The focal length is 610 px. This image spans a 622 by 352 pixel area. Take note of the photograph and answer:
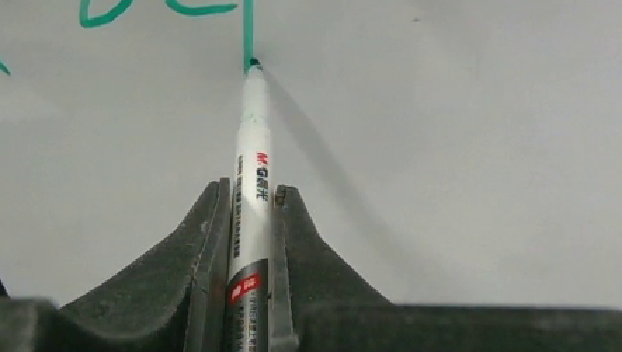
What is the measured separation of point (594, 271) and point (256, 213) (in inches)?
6.82

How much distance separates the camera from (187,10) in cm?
17.3

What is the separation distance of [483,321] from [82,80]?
186mm

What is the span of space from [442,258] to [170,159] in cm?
11.4

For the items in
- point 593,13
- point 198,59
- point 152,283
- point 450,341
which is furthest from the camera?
point 198,59

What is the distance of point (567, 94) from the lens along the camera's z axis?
0.607 ft

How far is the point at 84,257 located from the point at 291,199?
172 mm

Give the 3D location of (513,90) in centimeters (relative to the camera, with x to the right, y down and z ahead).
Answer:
(6.1, -2.6, 18.5)

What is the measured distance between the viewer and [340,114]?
7.78 inches

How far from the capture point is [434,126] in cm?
19.8

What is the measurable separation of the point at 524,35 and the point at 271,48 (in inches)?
2.85

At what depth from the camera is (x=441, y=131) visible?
7.85 inches

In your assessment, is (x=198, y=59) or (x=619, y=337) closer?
(x=619, y=337)

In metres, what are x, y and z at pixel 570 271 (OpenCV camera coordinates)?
(0.101, 0.037, 0.248)

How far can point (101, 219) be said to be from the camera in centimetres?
24.9

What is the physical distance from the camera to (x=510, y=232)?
9.18 inches

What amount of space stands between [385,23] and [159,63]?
0.235ft

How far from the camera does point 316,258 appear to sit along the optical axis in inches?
3.91

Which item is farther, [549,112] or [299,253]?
[549,112]

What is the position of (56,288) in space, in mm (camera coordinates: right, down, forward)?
(-123, 54, 292)

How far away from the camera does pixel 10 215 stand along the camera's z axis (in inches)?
9.95

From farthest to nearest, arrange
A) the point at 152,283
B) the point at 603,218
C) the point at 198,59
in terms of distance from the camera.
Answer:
the point at 603,218, the point at 198,59, the point at 152,283

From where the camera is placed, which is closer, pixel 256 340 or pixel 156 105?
pixel 256 340
